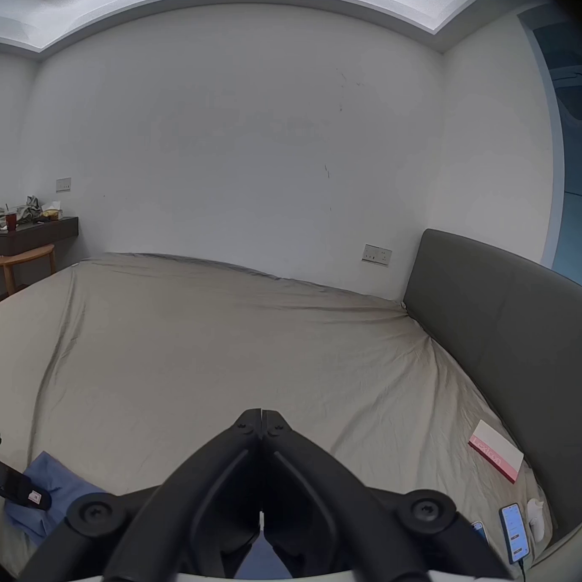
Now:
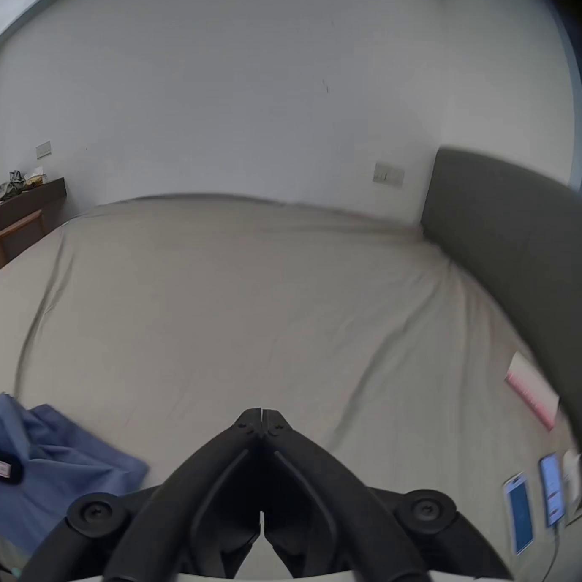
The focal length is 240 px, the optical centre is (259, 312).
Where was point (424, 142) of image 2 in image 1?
[411, 226]
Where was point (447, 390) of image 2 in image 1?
[406, 456]
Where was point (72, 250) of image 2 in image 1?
[83, 297]
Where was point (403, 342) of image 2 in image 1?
[371, 416]
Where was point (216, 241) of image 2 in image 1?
[218, 314]
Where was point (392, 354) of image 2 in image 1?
[361, 426]
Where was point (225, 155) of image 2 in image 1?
[231, 226]
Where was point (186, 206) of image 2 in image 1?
[190, 270]
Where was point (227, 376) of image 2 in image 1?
hidden
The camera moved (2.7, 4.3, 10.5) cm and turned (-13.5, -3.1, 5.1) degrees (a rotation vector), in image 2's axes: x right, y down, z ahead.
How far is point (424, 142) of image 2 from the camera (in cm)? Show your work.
Match in image 1: (411, 226)
Lens distortion: too large to triangulate
Depth ~ 87.1 cm
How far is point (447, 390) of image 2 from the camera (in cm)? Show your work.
Match in image 1: (406, 456)
Lens distortion: too large to triangulate
Depth ~ 34.4 cm
